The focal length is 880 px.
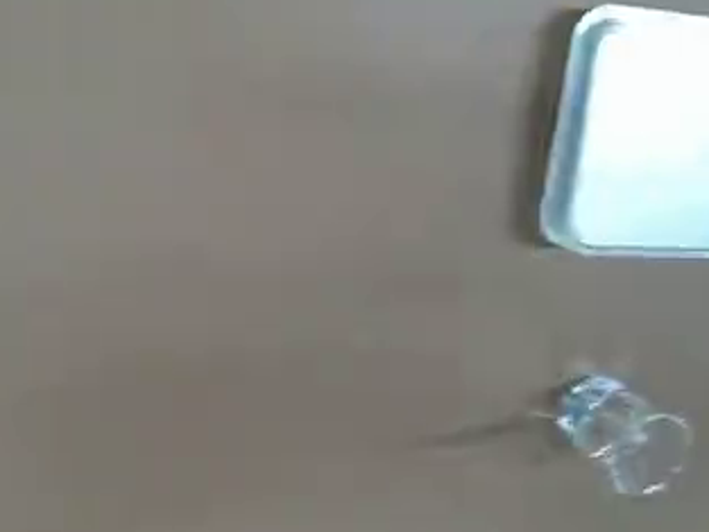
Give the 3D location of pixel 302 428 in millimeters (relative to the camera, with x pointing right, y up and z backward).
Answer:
(-35, -107, -575)

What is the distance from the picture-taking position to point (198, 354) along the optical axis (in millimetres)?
539

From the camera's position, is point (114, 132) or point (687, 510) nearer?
point (114, 132)

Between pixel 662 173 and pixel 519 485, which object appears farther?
pixel 519 485

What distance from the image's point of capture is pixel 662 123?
55.4cm

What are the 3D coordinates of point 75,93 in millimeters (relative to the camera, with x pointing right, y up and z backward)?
(-154, 95, -477)

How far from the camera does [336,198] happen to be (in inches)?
21.20

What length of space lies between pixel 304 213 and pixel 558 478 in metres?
0.282

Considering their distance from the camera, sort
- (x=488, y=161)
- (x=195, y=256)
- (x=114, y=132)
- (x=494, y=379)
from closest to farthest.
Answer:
1. (x=114, y=132)
2. (x=195, y=256)
3. (x=488, y=161)
4. (x=494, y=379)

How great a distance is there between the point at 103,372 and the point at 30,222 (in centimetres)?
10.1

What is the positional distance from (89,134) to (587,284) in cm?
34.2

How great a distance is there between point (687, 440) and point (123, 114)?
1.555ft

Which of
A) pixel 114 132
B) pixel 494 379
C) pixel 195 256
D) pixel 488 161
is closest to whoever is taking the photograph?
pixel 114 132

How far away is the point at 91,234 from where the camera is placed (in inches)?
19.67

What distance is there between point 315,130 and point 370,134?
0.034m

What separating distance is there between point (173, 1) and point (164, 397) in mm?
236

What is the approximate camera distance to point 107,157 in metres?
0.491

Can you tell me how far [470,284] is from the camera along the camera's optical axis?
58.3 cm

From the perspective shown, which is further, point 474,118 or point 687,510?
point 687,510

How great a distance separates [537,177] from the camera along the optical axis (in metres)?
0.576

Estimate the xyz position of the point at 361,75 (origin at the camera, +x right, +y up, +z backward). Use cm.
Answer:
(0.3, 11.2, -52.3)

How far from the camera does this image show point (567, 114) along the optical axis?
21.52 inches

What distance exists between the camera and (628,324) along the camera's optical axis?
24.78 inches
